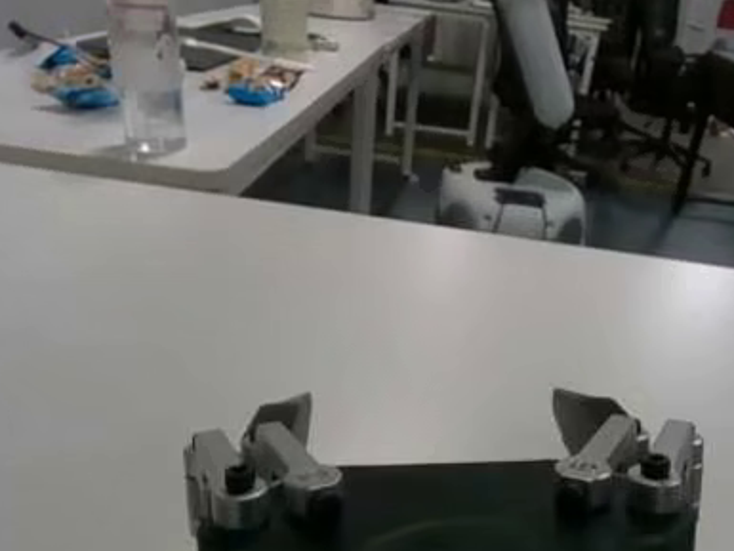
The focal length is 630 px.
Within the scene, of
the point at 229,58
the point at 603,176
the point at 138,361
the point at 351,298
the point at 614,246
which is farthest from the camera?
the point at 603,176

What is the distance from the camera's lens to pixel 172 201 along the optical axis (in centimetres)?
65.6

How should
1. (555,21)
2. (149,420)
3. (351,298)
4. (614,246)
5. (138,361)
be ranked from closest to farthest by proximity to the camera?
(149,420)
(138,361)
(351,298)
(555,21)
(614,246)

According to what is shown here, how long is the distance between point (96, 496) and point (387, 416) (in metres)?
0.157

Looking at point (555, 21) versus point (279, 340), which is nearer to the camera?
point (279, 340)

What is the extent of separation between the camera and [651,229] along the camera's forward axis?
9.176 ft

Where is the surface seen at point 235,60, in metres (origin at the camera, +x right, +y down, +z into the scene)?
(-0.254, -0.424, 1.317)

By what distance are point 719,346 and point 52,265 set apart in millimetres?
527

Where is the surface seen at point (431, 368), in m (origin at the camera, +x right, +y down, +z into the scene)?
(0.045, 0.063, 0.423)

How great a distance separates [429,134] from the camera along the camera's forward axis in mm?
3860

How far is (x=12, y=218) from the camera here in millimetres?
599

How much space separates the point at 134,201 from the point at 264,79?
1.768ft

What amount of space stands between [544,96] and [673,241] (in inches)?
41.49

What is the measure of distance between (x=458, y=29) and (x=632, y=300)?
166.99 inches

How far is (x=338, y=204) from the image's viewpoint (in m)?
2.798

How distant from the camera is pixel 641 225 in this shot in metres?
2.812

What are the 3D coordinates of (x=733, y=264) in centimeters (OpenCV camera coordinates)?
(155.4, -5.3, 250.9)

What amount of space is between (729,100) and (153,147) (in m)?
2.399

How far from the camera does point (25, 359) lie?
1.368 feet

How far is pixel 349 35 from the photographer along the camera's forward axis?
72.16 inches

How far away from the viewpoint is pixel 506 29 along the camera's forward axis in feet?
6.896

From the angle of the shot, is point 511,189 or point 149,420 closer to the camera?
point 149,420
